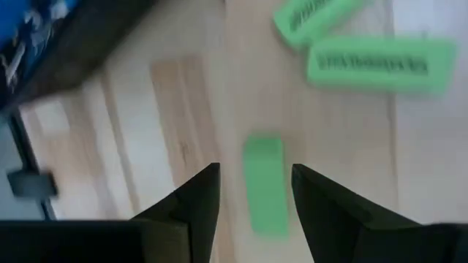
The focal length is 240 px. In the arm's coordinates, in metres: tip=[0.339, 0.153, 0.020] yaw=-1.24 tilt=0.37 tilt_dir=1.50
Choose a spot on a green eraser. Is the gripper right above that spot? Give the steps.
Green eraser: pixel (264, 158)
Where the gripper would land: (267, 157)
Error right in the picture ≈ -0.002 m
Error up in the picture ≈ 0.000 m
Picture right, in the arm's axes = (cos(yaw), sin(yaw)) = (cos(-1.24), sin(-1.24)) = (0.325, -0.946)
Picture up, in the arm's axes = (-sin(yaw), cos(yaw)) = (0.946, 0.325)
Move = error right · picture right + error up · picture up = -0.002 · (0.325, -0.946) + 0.000 · (0.946, 0.325) = (-0.001, 0.002) m
Target = tip + move = (0.339, 0.153) + (-0.001, 0.002) = (0.338, 0.155) m
Length of the move = √((-0.001)² + 0.002²) = 0.002 m
Lined up (within 0.02 m)? 0.002 < 0.02, so yes
